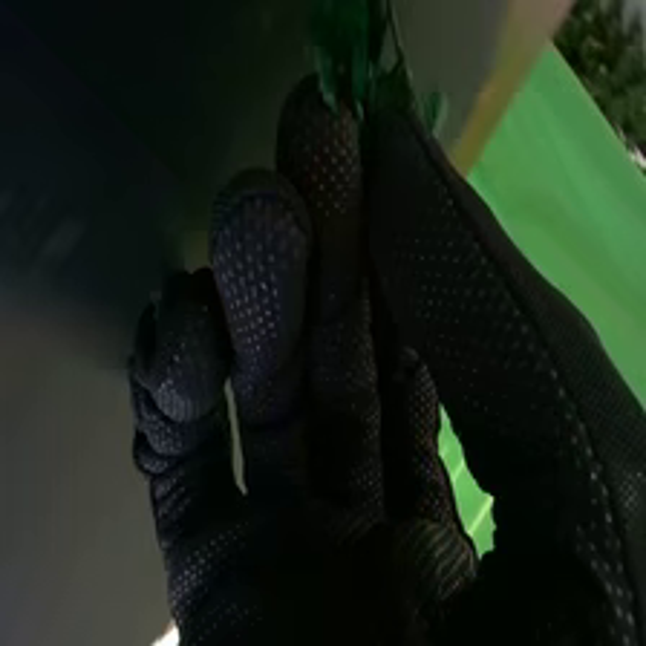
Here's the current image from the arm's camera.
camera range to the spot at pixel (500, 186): 113.6 cm.
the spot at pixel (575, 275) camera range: 106.5 cm.
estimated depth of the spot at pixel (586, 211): 107.1 cm.
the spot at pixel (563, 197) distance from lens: 108.8 cm.
